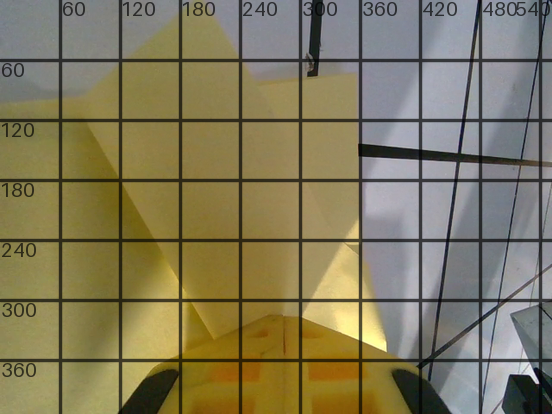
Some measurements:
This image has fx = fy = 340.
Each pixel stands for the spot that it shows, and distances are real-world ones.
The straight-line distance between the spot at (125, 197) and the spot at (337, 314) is 74 mm.
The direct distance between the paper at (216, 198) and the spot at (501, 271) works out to 233 mm.
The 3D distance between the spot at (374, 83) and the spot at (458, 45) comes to 62 mm.
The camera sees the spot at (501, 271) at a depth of 229 mm.
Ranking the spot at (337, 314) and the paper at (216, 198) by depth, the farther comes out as the spot at (337, 314).
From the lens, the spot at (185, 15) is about 64 mm away.
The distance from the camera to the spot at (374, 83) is 106 mm.
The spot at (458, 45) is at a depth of 139 mm.
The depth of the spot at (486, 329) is 227 mm.
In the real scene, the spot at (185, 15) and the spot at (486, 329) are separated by 256 mm, point to point.
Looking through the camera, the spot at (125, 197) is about 63 mm away.
